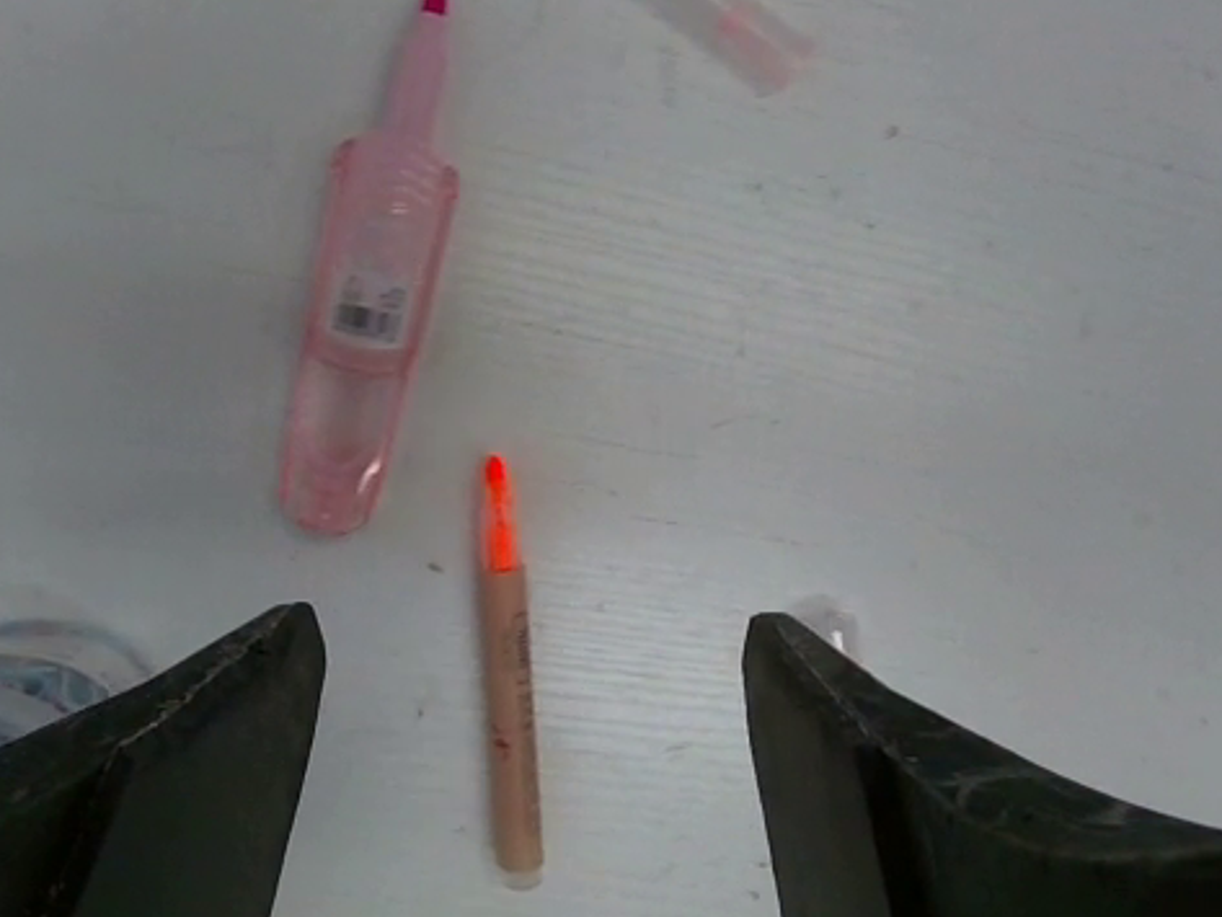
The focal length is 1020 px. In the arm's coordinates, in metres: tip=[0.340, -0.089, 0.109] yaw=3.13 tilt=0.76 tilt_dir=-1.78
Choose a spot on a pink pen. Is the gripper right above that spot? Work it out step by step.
Pink pen: at (386, 223)
Where the gripper would land: (477, 539)
Error right in the image: about -0.019 m
Error up in the image: about 0.070 m
Image right, in the arm's axes = (cos(yaw), sin(yaw)) = (cos(3.13), sin(3.13)) = (-1.000, 0.012)
Image up, in the arm's axes = (-sin(yaw), cos(yaw)) = (-0.012, -1.000)
Move = error right * image right + error up * image up = -0.019 * (-1.000, 0.012) + 0.070 * (-0.012, -1.000) = (0.018, -0.070) m
New position = tip + move = (0.340, -0.089) + (0.018, -0.070) = (0.358, -0.159) m
Length of the move = sqrt(0.018^2 + (-0.070)^2) = 0.072 m
Lined up (within 0.02 m)? 0.072 >= 0.02, so no
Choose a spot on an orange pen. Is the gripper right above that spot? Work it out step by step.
Orange pen: at (507, 631)
Where the gripper would land: (477, 539)
Error right in the image: about 0.006 m
Error up in the image: about -0.022 m
Image right, in the arm's axes = (cos(yaw), sin(yaw)) = (cos(3.13), sin(3.13)) = (-1.000, 0.012)
Image up, in the arm's axes = (-sin(yaw), cos(yaw)) = (-0.012, -1.000)
Move = error right * image right + error up * image up = 0.006 * (-1.000, 0.012) + (-0.022) * (-0.012, -1.000) = (-0.006, 0.022) m
New position = tip + move = (0.340, -0.089) + (-0.006, 0.022) = (0.334, -0.067) m
Length of the move = sqrt((-0.006)^2 + 0.022^2) = 0.023 m
Lined up (within 0.02 m)? 0.023 >= 0.02, so no
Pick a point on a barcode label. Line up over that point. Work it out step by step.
Barcode label: at (368, 313)
Where the gripper would land: (477, 539)
Error right in the image: about -0.024 m
Error up in the image: about 0.051 m
Image right, in the arm's axes = (cos(yaw), sin(yaw)) = (cos(3.13), sin(3.13)) = (-1.000, 0.012)
Image up, in the arm's axes = (-sin(yaw), cos(yaw)) = (-0.012, -1.000)
Move = error right * image right + error up * image up = -0.024 * (-1.000, 0.012) + 0.051 * (-0.012, -1.000) = (0.023, -0.051) m
New position = tip + move = (0.340, -0.089) + (0.023, -0.051) = (0.363, -0.140) m
Length of the move = sqrt(0.023^2 + (-0.051)^2) = 0.056 m
Lined up already (within 0.02 m)? 0.056 >= 0.02, so no
